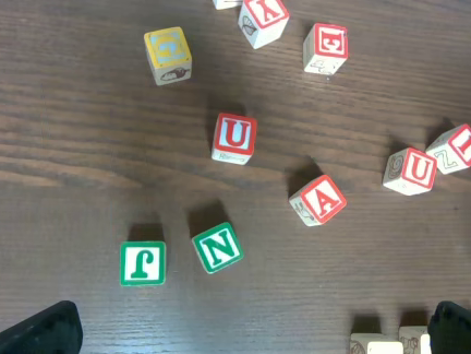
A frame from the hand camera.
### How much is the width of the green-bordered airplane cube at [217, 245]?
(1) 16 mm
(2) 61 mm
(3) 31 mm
3

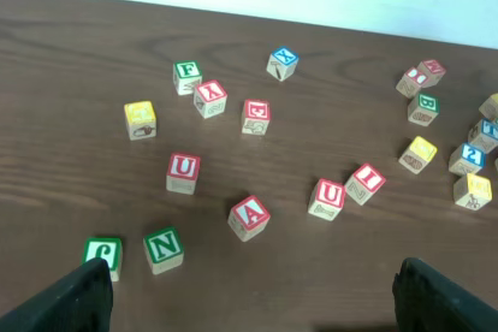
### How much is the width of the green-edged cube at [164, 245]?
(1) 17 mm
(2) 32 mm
2

